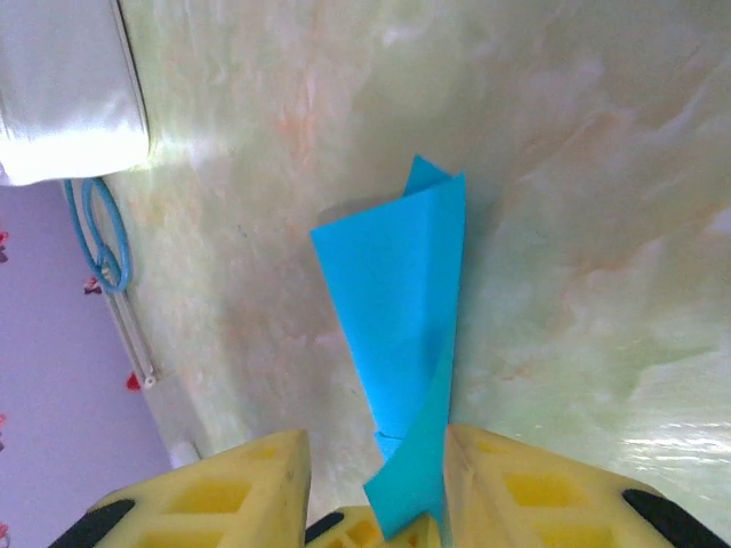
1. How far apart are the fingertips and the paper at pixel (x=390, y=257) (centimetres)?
Around 8.7 centimetres, I'd say.
